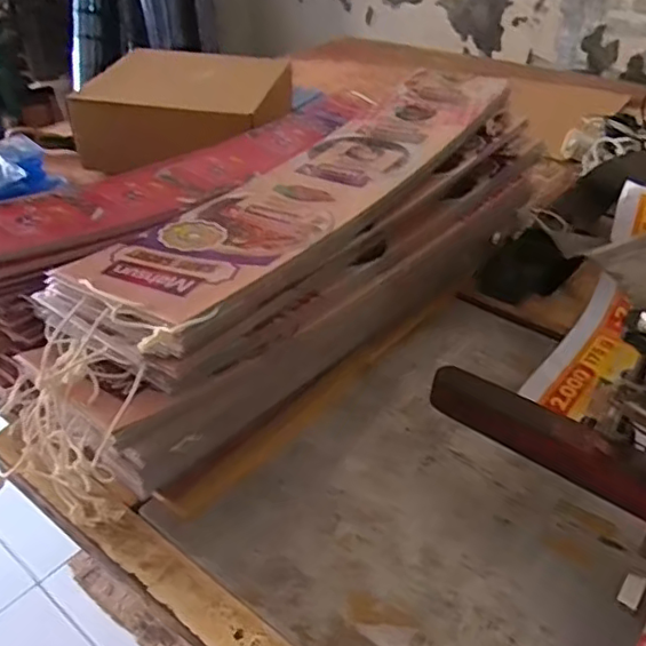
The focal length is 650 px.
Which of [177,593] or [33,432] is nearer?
[177,593]

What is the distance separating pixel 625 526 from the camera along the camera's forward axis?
488mm

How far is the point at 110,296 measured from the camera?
1.456 ft

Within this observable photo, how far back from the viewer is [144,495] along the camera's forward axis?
19.00 inches

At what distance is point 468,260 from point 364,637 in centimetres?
45.3

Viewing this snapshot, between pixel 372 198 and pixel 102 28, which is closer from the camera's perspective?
pixel 372 198

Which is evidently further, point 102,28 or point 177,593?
point 102,28

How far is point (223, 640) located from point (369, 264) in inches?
13.53

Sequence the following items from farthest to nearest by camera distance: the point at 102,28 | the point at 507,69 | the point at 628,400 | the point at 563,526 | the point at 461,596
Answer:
the point at 102,28
the point at 507,69
the point at 563,526
the point at 461,596
the point at 628,400

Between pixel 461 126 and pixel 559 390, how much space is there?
299mm

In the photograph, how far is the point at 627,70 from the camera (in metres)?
1.650

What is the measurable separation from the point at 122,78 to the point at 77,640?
1.128 meters

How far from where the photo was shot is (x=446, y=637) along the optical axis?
0.418 meters

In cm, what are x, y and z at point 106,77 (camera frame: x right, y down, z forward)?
(-31.3, -35.6, 94.6)

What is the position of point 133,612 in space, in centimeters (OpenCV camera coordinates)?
(-39.7, 60.5, 137.1)

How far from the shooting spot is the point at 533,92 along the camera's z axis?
132.5 centimetres

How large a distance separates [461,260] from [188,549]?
17.22 inches

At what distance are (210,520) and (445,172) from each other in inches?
16.64

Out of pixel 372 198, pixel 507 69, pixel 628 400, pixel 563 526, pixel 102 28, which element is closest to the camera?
pixel 628 400

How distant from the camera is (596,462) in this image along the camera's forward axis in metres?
0.434

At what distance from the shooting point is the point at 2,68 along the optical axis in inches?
95.07

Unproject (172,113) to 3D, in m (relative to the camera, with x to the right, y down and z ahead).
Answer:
(-0.215, -0.298, 0.931)

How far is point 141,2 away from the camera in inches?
82.72
